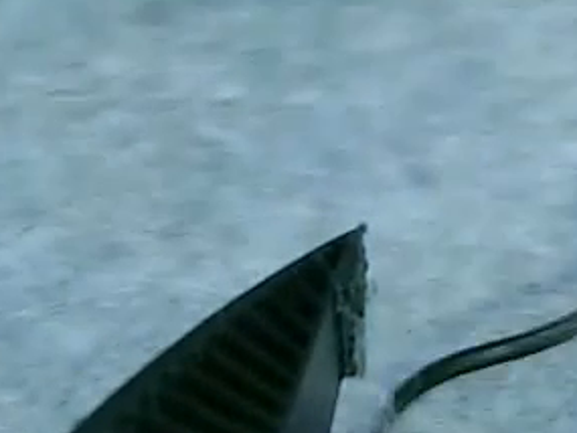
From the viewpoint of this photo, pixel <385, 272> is 21 cm away.
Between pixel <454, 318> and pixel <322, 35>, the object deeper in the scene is pixel <454, 318>.
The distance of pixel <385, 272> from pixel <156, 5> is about 8 cm.
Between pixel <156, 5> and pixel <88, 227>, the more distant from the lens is pixel <88, 227>.
